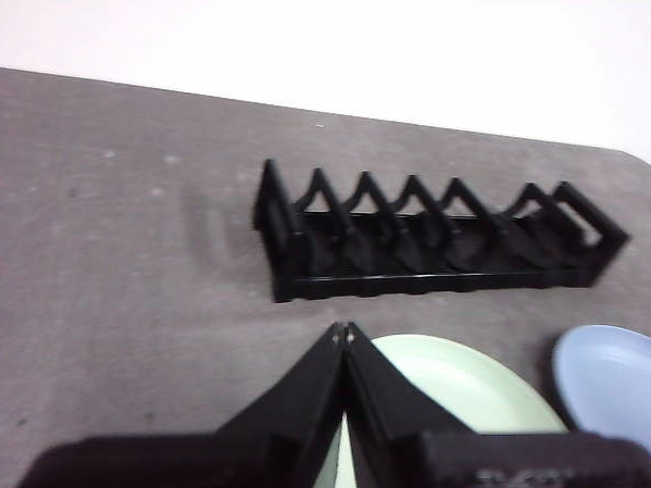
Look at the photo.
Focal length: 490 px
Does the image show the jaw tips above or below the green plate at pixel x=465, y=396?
above
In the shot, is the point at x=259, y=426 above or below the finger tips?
below
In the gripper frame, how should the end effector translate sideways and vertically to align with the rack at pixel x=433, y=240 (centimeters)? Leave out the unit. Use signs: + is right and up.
(+9.2, -10.5)
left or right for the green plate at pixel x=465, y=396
right
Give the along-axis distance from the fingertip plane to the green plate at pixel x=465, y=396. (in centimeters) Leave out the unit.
21.5
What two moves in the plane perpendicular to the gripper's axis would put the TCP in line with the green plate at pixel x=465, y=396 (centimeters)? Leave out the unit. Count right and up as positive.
(+9.9, -18.7)
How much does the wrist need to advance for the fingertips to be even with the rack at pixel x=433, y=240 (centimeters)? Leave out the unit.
35.6
